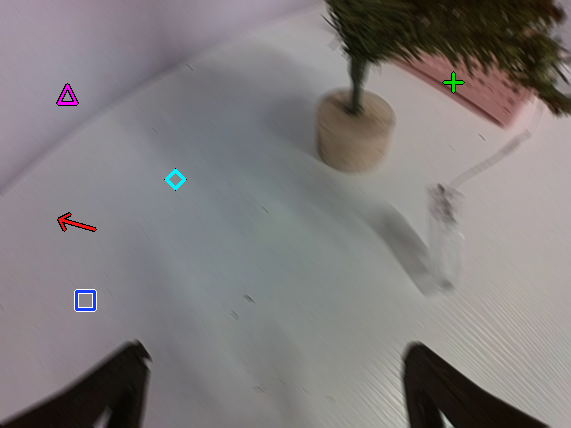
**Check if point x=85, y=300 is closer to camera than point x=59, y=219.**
Yes.

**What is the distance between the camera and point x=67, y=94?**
14 inches.

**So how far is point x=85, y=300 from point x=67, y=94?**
12 inches.

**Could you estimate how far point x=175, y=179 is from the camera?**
12 inches.

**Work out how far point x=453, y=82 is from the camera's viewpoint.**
13 inches.

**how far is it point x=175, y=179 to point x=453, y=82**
14 inches.

